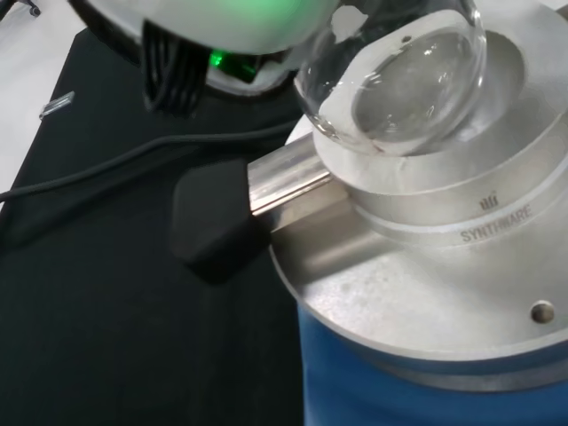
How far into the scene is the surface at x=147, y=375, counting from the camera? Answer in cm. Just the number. 31.4
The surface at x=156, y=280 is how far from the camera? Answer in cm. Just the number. 35.7
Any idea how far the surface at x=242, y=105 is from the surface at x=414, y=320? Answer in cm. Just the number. 30.9
